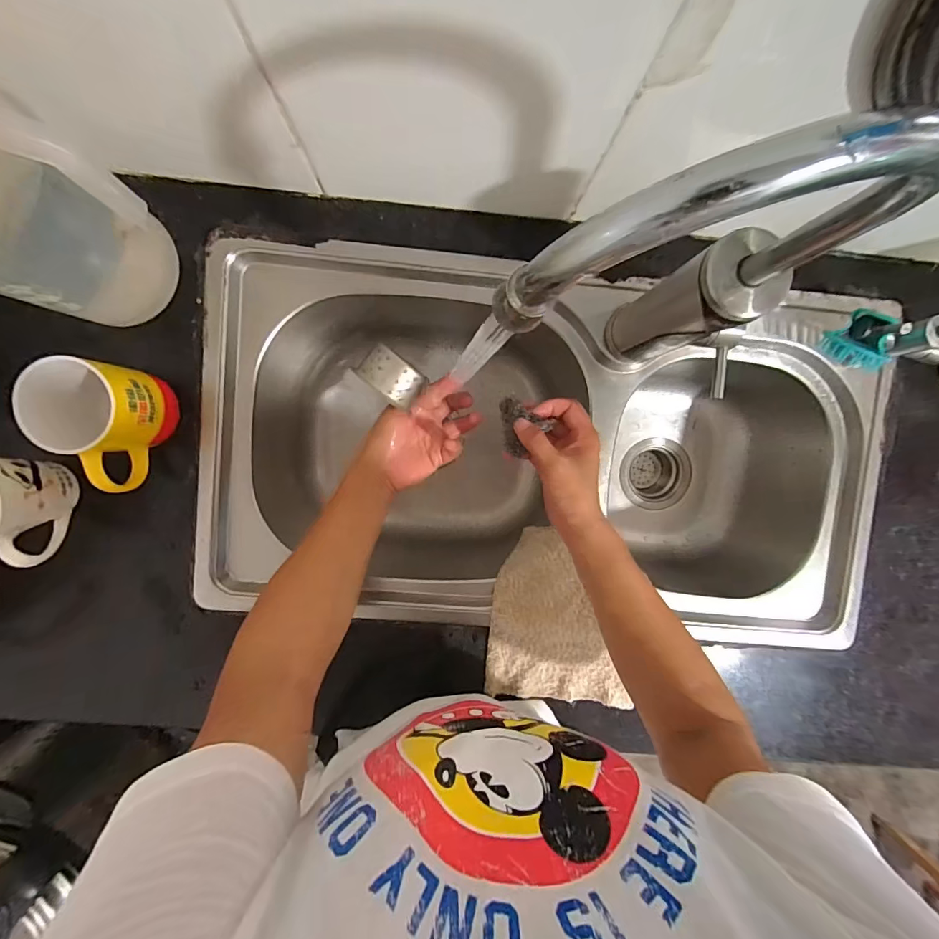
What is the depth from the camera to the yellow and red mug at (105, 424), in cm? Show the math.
Edges: (12, 387), (148, 469)
Physical size across the view ~ 14.7 cm
Apparent size = sqrt((148 - 12)**2 + (469 - 387)**2) = 159 px
Focal length ~ 450 px
Distance = focal length * physical size / apparent size = 450 * 14.7 / 159 = 41.6 cm
